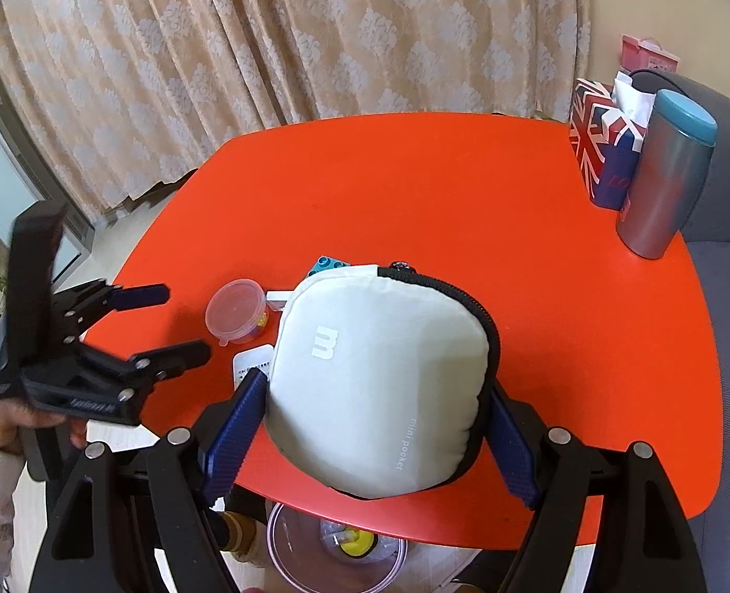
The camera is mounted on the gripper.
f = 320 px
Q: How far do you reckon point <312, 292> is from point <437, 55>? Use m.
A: 1.171 m
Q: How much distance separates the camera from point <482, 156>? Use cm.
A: 35.2 cm
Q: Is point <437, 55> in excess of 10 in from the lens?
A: Yes
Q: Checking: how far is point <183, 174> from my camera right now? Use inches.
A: 51.4 in
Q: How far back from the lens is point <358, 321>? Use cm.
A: 9.7 cm
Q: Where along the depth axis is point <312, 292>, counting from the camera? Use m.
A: 0.102 m
